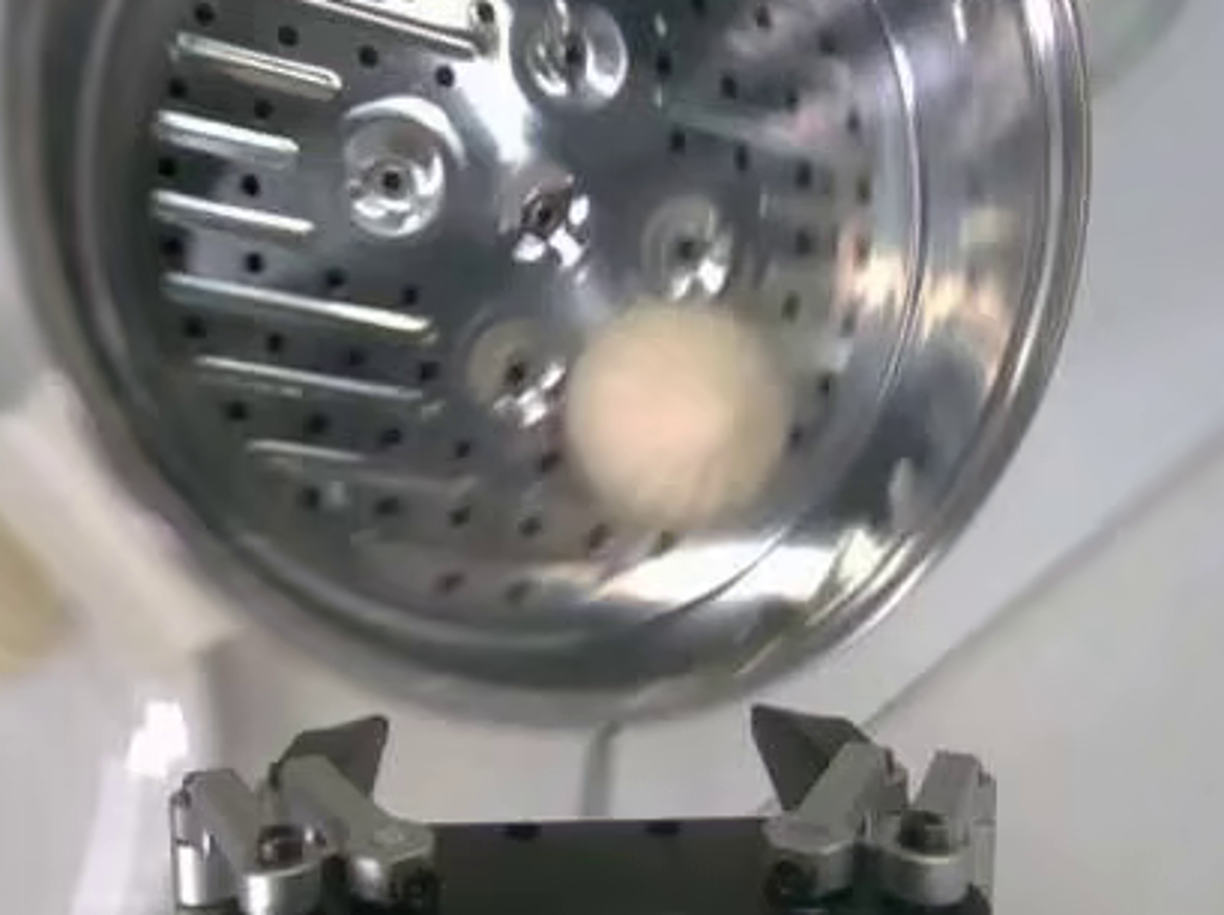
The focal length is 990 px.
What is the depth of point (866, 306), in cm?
33.8
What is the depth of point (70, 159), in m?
0.26
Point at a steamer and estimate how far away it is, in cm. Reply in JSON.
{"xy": [543, 315], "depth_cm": 32.6}
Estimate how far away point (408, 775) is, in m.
0.49
